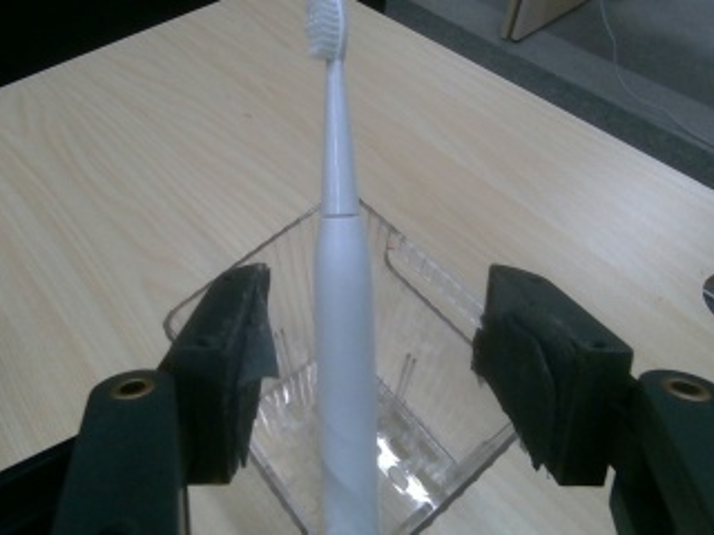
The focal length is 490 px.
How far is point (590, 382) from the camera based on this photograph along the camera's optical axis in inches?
2.83

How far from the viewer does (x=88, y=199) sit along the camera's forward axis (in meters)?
0.348

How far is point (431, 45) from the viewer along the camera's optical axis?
0.477 meters

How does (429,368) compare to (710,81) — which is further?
(710,81)

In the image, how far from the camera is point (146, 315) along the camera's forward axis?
29.2cm

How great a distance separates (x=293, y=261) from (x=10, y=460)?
0.188m

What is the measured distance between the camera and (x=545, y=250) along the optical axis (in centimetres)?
33.5

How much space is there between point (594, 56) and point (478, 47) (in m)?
0.377

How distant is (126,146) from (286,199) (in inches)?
5.80

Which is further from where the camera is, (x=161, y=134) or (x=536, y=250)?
(x=161, y=134)

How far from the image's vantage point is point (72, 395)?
0.261 meters

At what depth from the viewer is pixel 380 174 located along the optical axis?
1.223ft

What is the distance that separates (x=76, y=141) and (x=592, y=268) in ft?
1.324

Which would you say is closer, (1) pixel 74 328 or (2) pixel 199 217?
(1) pixel 74 328

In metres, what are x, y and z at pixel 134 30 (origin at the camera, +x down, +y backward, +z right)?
(-0.309, -0.611, -0.289)

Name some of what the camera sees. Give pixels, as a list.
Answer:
- toothbrush (342, 324)
- clear box (418, 335)

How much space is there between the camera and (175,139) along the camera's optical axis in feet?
1.277

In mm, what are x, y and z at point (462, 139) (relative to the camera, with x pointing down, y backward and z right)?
(-104, -400, 86)
